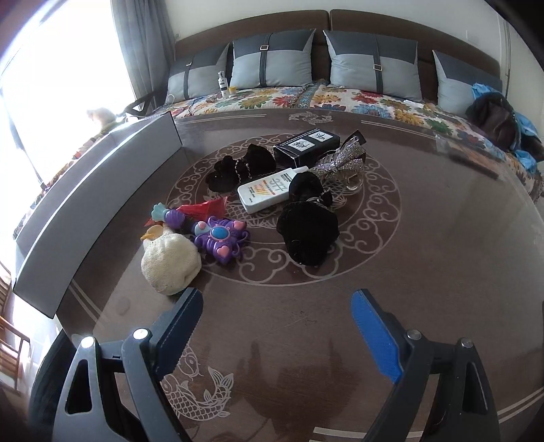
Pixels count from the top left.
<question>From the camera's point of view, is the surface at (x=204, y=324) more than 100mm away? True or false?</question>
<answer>true</answer>
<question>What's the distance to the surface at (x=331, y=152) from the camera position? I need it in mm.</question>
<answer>It's roughly 278mm from the lens.</answer>
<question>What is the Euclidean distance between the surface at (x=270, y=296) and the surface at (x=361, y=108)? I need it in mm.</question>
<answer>I get 833mm.</answer>
